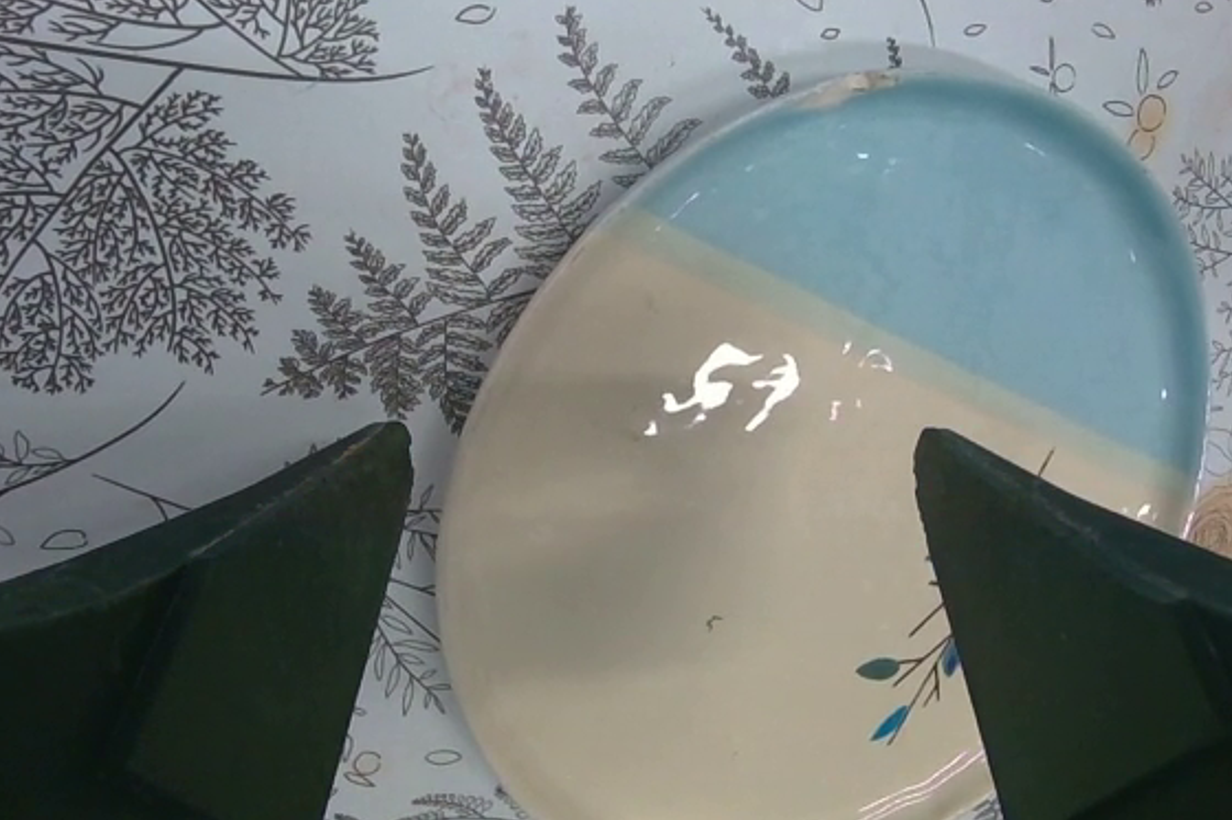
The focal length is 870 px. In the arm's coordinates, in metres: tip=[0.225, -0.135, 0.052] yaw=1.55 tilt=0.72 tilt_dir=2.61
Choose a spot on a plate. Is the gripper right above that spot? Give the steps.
Plate: pixel (702, 660)
Where the gripper would land: (604, 397)
Offset right in the picture ≈ 0.023 m
Offset up in the picture ≈ -0.071 m
Picture right, in the arm's axes = (cos(yaw), sin(yaw)) = (cos(1.55), sin(1.55)) = (0.021, 1.000)
Picture up, in the arm's axes = (-sin(yaw), cos(yaw)) = (-1.000, 0.021)
Move = offset right × picture right + offset up × picture up = 0.023 × (0.021, 1.000) + (-0.071) × (-1.000, 0.021) = (0.071, 0.022) m
Target = tip + move = (0.225, -0.135) + (0.071, 0.022) = (0.296, -0.113) m
Distance to move = √(0.071² + 0.022²) = 0.074 m
Lined up (within 0.02 m)? 0.074 ≥ 0.02, so no
